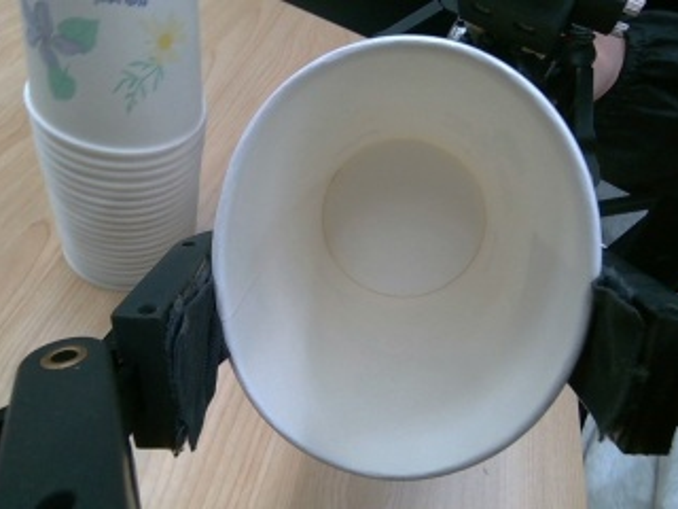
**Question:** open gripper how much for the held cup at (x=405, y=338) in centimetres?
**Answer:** 7 cm

